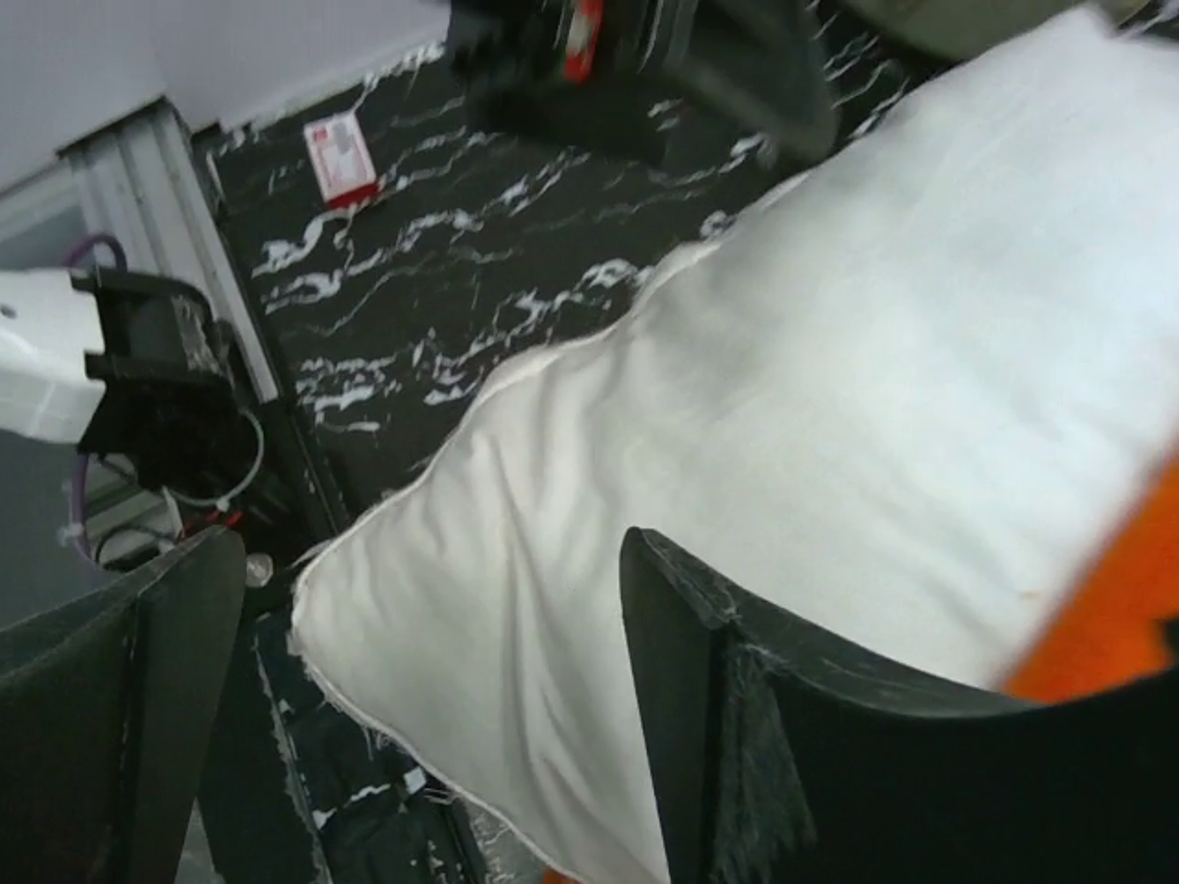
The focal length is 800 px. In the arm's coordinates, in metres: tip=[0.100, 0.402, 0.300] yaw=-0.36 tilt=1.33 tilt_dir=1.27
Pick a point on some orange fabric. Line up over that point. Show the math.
Orange fabric: pixel (1172, 569)
Where the gripper would land: (491, 628)
Offset right in the image ≈ 0.155 m
Offset up in the image ≈ 0.002 m
Image right, in the arm's axes = (cos(yaw), sin(yaw)) = (cos(-0.36), sin(-0.36)) = (0.936, -0.352)
Image up, in the arm's axes = (-sin(yaw), cos(yaw)) = (0.352, 0.936)
Move = offset right * image right + offset up * image up = 0.155 * (0.936, -0.352) + 0.002 * (0.352, 0.936) = (0.146, -0.053) m
Goal = tip + move = (0.100, 0.402) + (0.146, -0.053) = (0.246, 0.349) m
Length of the move = sqrt(0.146^2 + (-0.053)^2) = 0.155 m
Already lined up (within 0.02 m)? 0.155 >= 0.02, so no
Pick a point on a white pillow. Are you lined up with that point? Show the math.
White pillow: pixel (885, 396)
Where the gripper would land: (491, 628)
Offset right in the image ≈ 0.105 m
Offset up in the image ≈ 0.050 m
Image right, in the arm's axes = (cos(yaw), sin(yaw)) = (cos(-0.36), sin(-0.36)) = (0.936, -0.352)
Image up, in the arm's axes = (-sin(yaw), cos(yaw)) = (0.352, 0.936)
Move = offset right * image right + offset up * image up = 0.105 * (0.936, -0.352) + 0.050 * (0.352, 0.936) = (0.116, 0.010) m
Goal = tip + move = (0.100, 0.402) + (0.116, 0.010) = (0.216, 0.412) m
Length of the move = sqrt(0.116^2 + 0.010^2) = 0.116 m
Lined up (within 0.02 m)? 0.116 >= 0.02, so no
